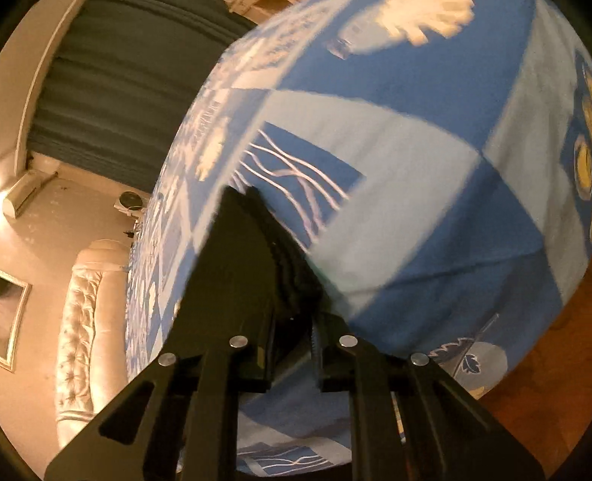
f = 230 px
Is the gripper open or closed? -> Slightly open
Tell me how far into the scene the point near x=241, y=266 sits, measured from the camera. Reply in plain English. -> Around 16.9 cm.
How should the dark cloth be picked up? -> Pinch a raised fold and lift gently
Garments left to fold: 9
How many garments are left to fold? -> There are 9 garments left to fold.
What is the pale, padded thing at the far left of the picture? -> A tufted headboard
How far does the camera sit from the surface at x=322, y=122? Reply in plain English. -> Its depth is about 14.1 cm.
